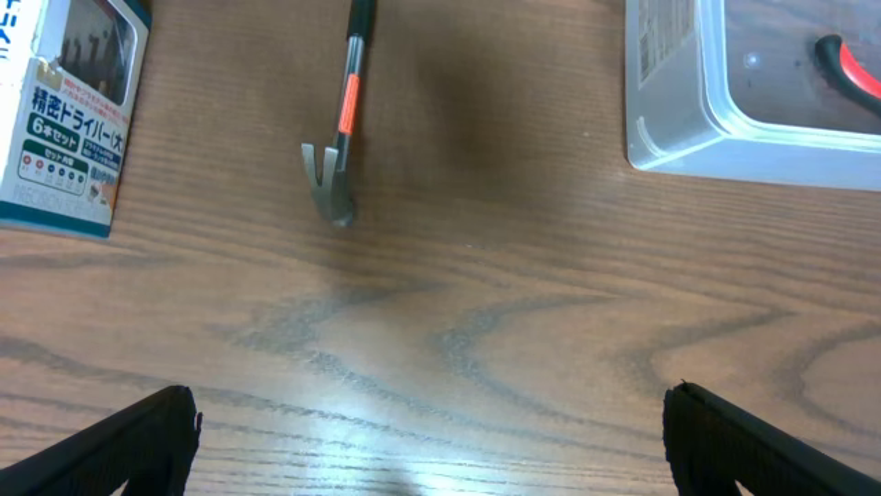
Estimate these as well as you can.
Which piece, right or left, would the long orange-red sticker seen at 350,104 land in if the picture were sliced top to bottom at a point between the black rounded tool handle seen at 851,80 and the long orange-red sticker seen at 350,104? Answer in JSON.
=> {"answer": "left"}
Which side of the long orange-red sticker seen at 350,104, right or left as the camera sees it, would you poke so that it slides farther from the black rounded tool handle seen at 851,80? Answer in JSON.
=> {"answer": "right"}
